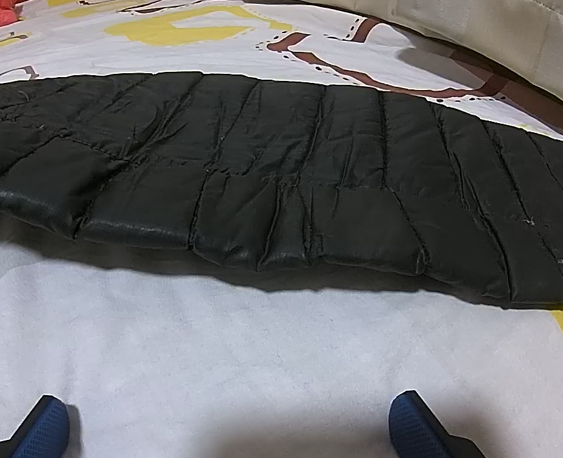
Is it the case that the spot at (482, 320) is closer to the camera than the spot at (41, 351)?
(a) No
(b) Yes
a
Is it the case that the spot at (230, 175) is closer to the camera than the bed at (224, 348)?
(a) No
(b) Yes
a
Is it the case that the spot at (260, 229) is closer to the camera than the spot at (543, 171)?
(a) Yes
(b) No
a
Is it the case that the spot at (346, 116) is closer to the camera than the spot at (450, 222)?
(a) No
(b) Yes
a
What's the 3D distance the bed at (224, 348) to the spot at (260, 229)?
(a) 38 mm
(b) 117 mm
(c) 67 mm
a
